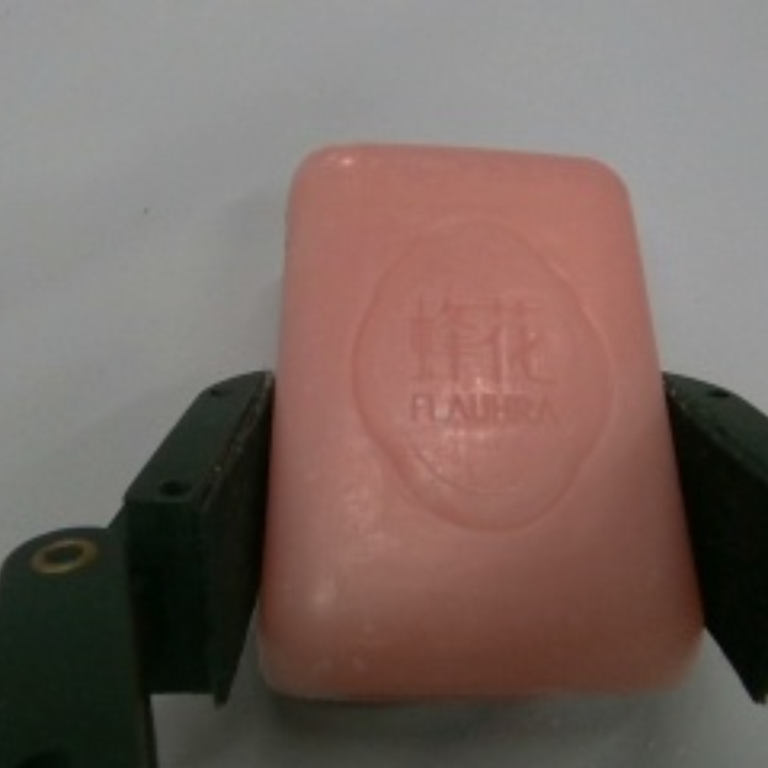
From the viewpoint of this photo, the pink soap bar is 8 centimeters away.
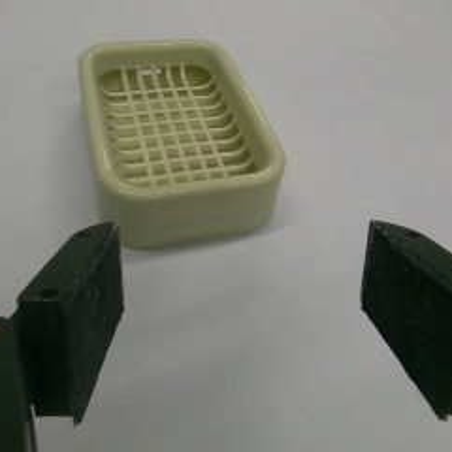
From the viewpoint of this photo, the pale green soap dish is 21 centimeters away.
